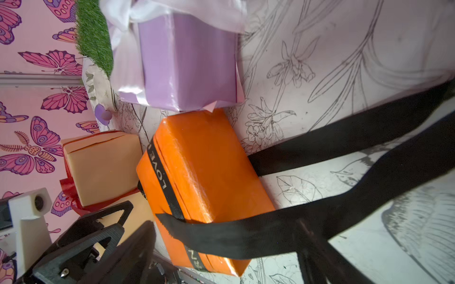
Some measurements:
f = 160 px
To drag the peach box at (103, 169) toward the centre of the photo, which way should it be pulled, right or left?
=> Right
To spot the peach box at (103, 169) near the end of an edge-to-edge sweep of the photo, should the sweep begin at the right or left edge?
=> Right
